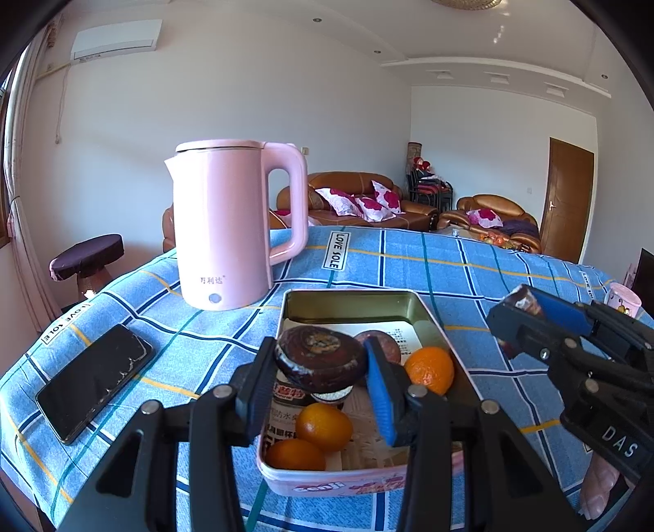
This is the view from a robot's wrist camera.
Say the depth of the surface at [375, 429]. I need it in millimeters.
159mm
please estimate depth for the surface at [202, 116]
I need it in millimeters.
1710mm
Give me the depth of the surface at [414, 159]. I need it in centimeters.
375.9cm
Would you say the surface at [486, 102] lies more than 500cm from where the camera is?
no
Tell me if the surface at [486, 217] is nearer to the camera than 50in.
no
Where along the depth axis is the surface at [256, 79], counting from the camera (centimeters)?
190.9cm
